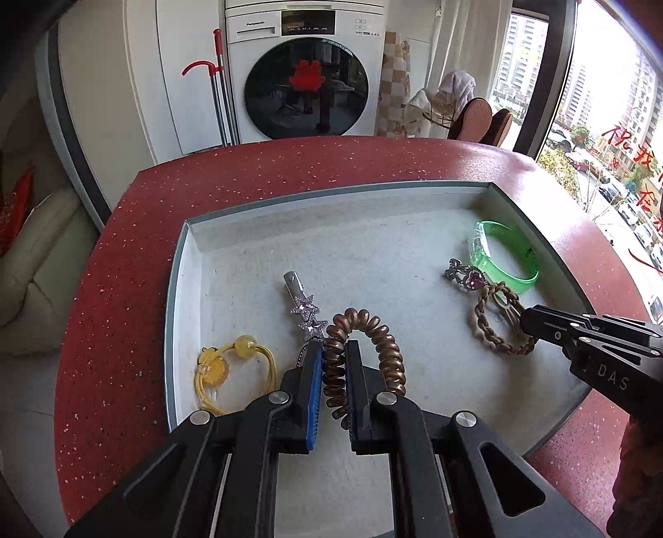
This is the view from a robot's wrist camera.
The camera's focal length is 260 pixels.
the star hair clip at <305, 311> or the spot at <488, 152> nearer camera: star hair clip at <305, 311>
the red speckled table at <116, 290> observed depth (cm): 17
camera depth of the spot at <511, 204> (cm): 20
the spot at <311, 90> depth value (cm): 78
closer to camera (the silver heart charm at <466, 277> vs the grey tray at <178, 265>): grey tray
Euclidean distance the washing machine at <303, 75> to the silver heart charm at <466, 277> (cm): 98
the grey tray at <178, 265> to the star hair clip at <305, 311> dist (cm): 9
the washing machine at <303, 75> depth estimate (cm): 72
